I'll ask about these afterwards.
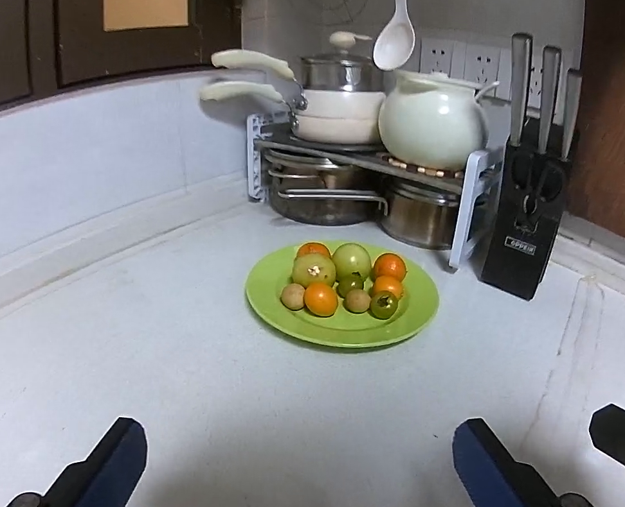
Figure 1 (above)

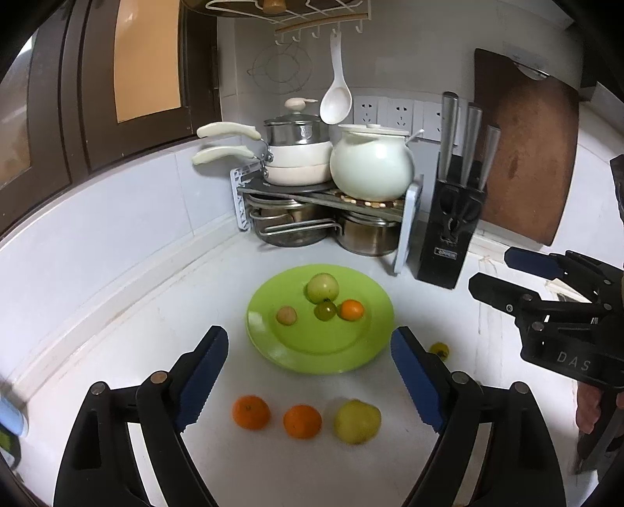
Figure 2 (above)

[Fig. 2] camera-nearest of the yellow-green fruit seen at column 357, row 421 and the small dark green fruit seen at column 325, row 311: the yellow-green fruit
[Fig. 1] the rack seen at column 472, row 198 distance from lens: 47 cm
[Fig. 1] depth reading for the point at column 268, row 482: 25 cm
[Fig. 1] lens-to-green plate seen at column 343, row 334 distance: 38 cm
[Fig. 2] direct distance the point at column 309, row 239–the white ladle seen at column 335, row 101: 31 cm
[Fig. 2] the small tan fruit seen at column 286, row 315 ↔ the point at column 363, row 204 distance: 23 cm
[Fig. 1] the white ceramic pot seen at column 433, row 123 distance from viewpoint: 47 cm
